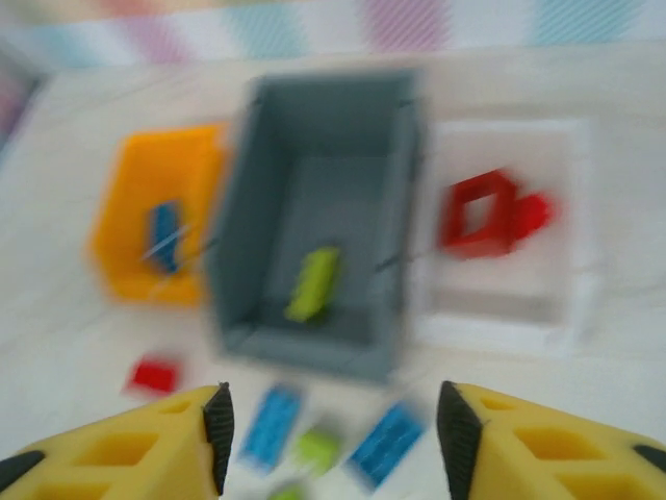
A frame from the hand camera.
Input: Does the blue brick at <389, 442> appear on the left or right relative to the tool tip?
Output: Hmm, right.
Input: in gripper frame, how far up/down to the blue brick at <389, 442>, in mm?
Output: The TCP, moving up or down in the gripper's own frame to center on the blue brick at <389, 442>, needs to go 202 mm down.
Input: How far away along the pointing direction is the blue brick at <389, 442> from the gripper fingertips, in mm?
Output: Close to 153 mm.
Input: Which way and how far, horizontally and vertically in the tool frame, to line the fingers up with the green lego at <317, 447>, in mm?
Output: The alignment correction needed for the green lego at <317, 447> in the gripper's frame is 10 mm left and 209 mm down.
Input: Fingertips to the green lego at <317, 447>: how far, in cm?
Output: The fingertips are 26 cm from the green lego at <317, 447>.
